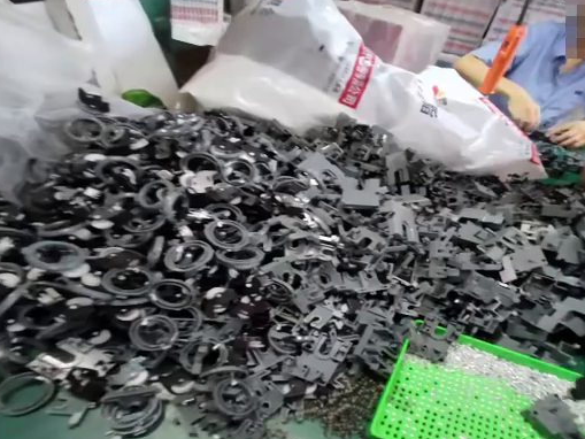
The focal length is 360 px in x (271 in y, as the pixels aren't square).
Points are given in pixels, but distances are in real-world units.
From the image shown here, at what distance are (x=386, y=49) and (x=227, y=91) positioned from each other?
178.5 centimetres

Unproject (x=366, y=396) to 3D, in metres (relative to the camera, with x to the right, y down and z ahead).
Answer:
(0.072, 0.223, 0.326)

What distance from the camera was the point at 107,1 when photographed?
51.4 centimetres

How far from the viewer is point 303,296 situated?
0.348m

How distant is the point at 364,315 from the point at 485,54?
3.398 ft

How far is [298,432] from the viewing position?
310 mm

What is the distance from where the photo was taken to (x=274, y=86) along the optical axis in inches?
21.56

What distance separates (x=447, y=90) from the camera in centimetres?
72.3

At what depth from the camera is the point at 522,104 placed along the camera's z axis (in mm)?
853

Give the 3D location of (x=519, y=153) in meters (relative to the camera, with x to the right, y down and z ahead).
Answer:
(0.418, -0.163, 0.611)

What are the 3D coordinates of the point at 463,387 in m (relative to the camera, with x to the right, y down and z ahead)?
(0.172, 0.223, 0.327)

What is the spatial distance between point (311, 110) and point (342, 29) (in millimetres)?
229

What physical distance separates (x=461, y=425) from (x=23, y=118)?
56.1cm

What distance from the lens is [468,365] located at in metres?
0.343

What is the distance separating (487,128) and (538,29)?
691 mm

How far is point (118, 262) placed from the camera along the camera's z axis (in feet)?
1.154

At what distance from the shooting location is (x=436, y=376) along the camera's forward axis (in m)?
0.336

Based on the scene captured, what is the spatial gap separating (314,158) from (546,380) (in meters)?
0.428
